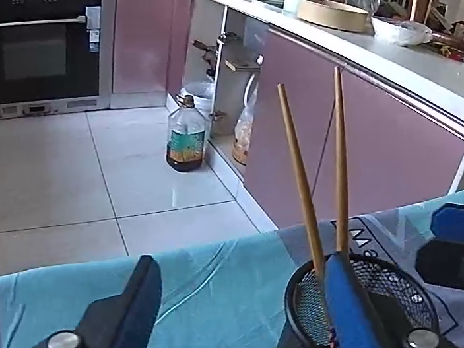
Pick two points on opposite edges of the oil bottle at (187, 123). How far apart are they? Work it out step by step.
Physical size: about 32.8 cm
Edge pixels: (183, 171), (190, 94)
Size in pixels = sqrt((190 - 183)^2 + (171 - 94)^2) = 77 px
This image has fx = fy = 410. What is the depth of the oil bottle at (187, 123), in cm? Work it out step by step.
Depth = focal length * physical size / size in pixels = 410 * 32.8 / 77 = 174.6 cm
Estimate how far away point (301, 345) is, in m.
0.17
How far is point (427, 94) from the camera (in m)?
0.69
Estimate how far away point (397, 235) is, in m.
0.38
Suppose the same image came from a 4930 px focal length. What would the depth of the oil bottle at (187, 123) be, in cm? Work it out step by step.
Depth = focal length * physical size / size in pixels = 4930 * 32.8 / 77 = 2100.1 cm
